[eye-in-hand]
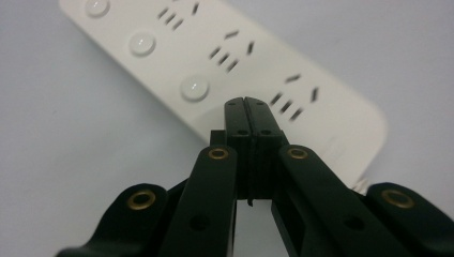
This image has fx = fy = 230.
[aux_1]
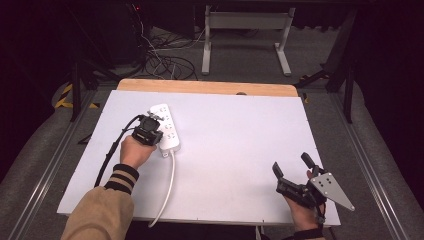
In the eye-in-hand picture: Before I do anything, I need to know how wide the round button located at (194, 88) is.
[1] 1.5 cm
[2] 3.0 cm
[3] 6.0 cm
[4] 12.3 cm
[1]

